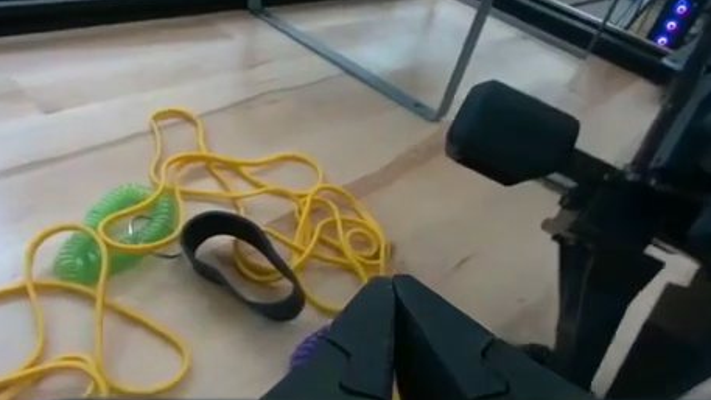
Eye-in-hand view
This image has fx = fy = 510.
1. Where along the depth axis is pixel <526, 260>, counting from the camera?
Roughly 10.3 inches from the viewpoint.
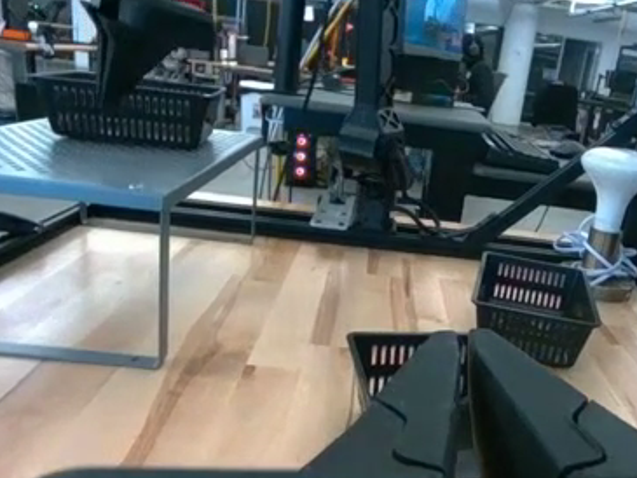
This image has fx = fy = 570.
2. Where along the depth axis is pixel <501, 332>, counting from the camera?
Roughly 18.9 inches from the viewpoint.
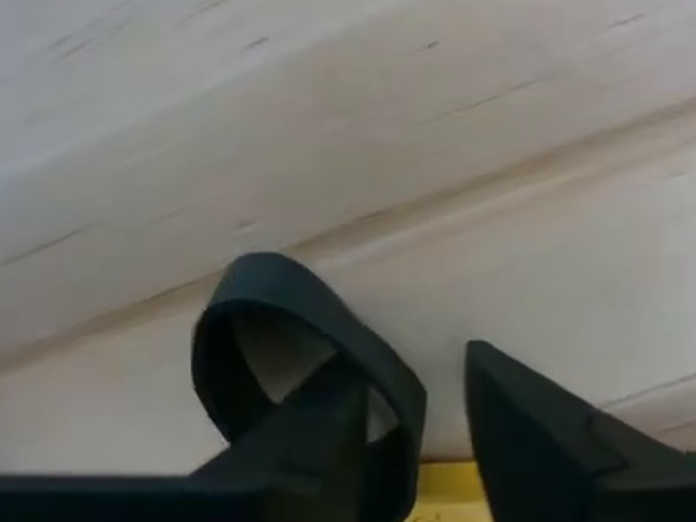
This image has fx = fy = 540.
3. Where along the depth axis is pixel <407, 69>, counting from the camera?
Roughly 3.4 inches from the viewpoint.
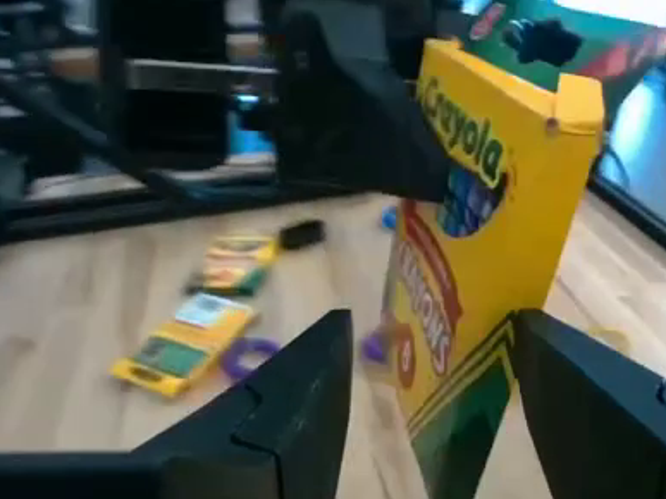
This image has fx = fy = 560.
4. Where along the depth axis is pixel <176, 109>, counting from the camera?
Roughly 7.6 inches from the viewpoint.
